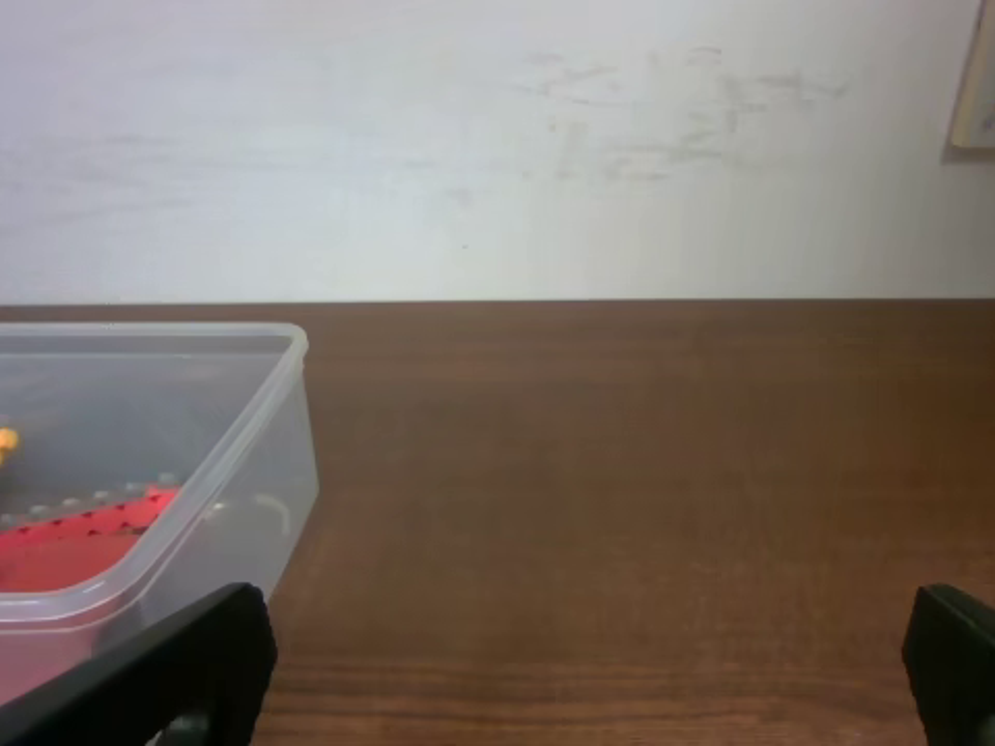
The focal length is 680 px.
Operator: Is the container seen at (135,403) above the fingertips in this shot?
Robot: yep
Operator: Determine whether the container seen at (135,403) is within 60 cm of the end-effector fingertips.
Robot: yep
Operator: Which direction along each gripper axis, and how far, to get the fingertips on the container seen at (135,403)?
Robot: left 24.6 cm, down 9.6 cm and forward 25.0 cm
